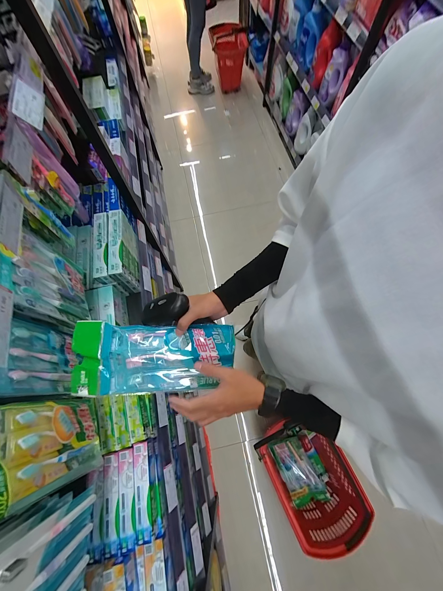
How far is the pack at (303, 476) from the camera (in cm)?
104.3
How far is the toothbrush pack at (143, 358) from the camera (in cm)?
41.4
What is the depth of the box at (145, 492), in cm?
52.4
